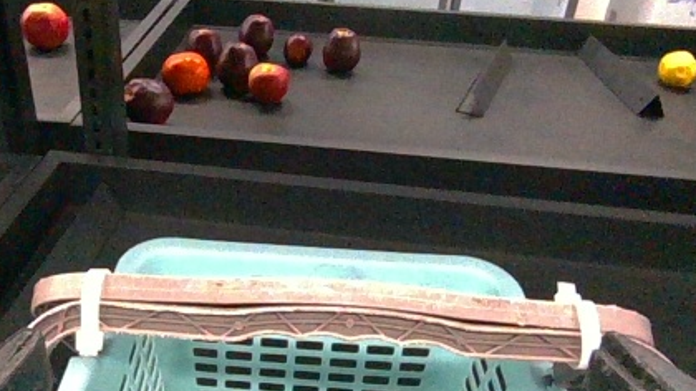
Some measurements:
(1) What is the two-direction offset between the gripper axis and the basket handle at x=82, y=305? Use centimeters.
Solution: left 8.0 centimeters, down 10.5 centimeters
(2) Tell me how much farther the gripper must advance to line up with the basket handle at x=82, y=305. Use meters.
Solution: around 0.144 meters
